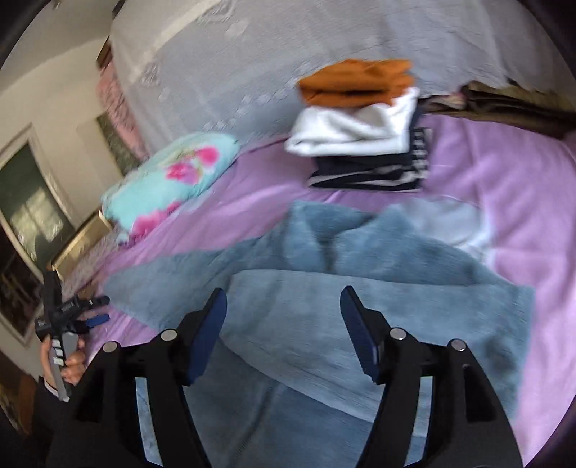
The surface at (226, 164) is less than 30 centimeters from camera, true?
no
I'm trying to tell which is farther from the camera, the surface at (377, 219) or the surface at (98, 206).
That would be the surface at (98, 206).
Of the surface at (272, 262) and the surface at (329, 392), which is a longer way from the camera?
The surface at (272, 262) is further away.
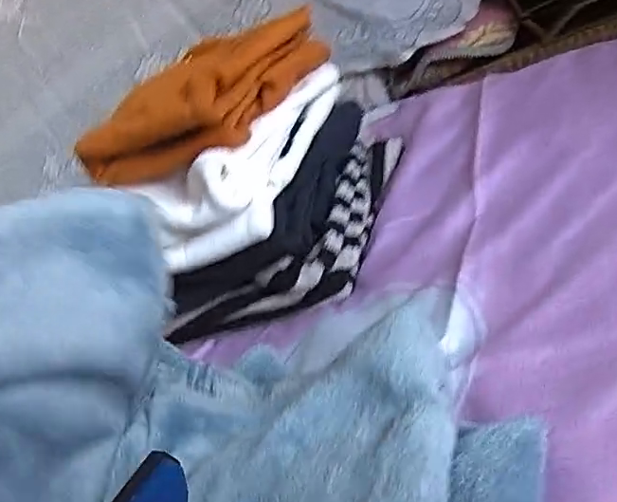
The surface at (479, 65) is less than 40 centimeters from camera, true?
no
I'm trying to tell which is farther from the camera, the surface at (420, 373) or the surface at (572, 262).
That would be the surface at (572, 262).
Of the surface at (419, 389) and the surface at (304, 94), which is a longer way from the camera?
The surface at (304, 94) is further away.
